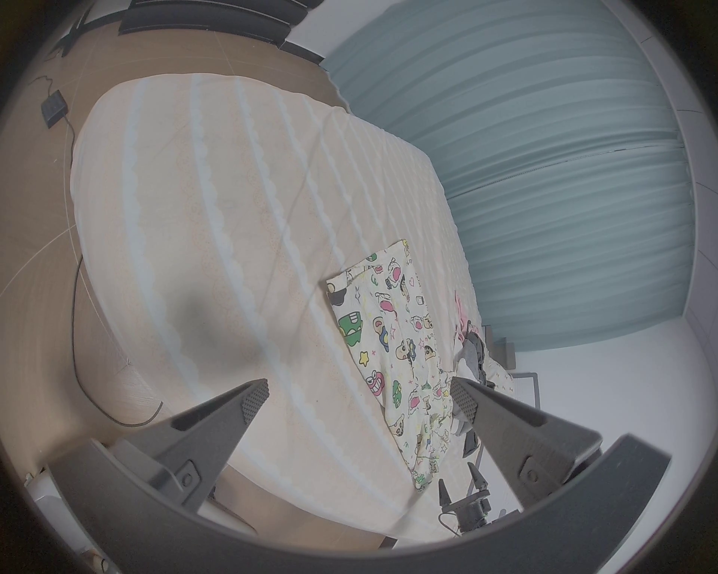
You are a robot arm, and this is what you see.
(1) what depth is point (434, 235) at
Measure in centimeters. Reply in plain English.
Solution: 70.3 centimeters.
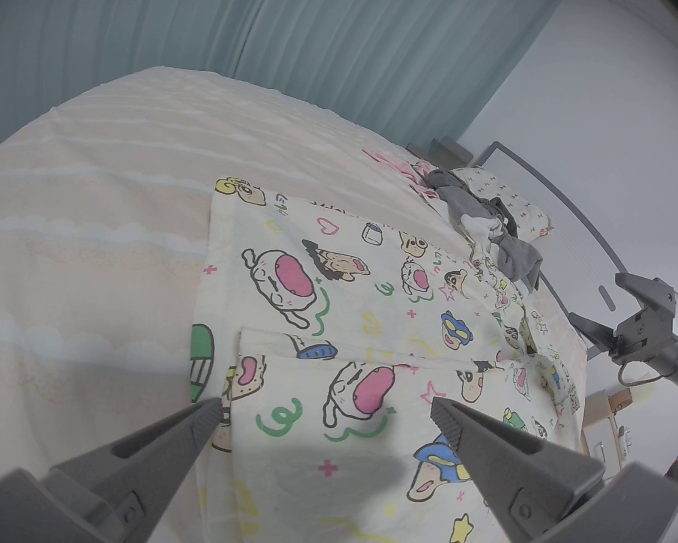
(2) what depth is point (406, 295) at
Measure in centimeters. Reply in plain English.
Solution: 19.3 centimeters.
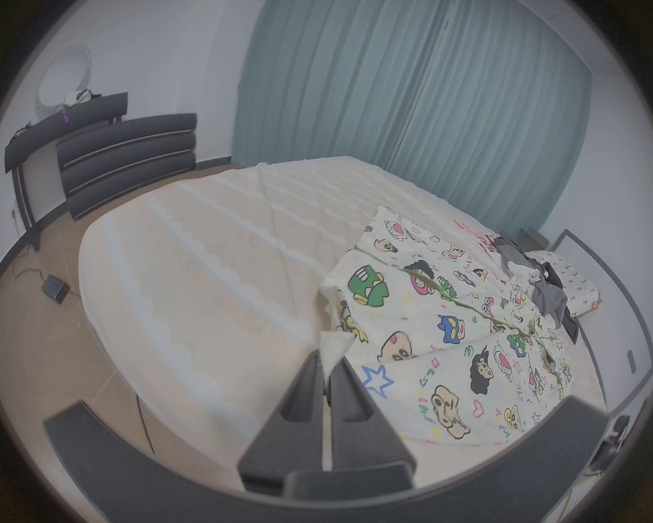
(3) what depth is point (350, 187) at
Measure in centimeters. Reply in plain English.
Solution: 52.0 centimeters.
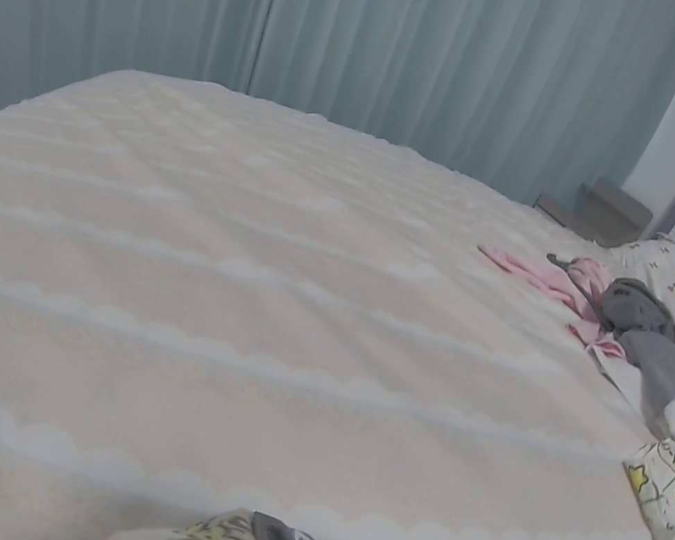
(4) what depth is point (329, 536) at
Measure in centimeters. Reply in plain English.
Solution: 11.9 centimeters.
